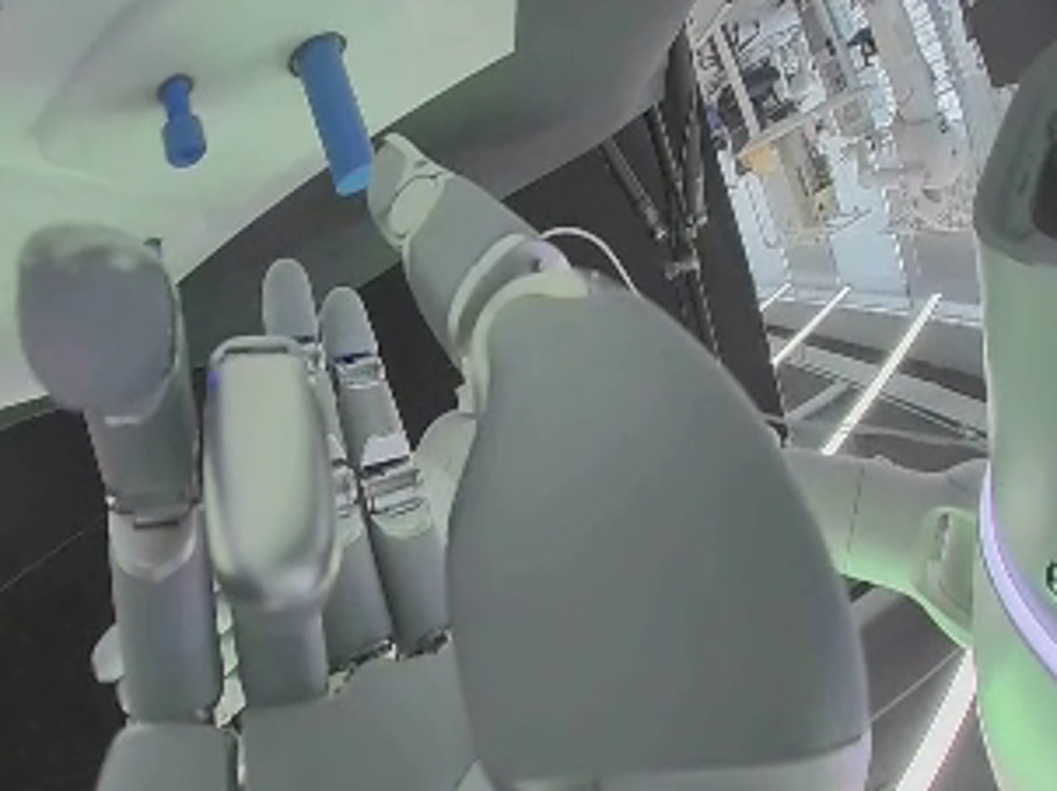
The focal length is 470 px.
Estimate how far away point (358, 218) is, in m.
0.382
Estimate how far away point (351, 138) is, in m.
0.140
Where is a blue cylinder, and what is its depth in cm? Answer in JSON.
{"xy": [341, 124], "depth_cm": 14.0}
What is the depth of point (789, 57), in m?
2.680
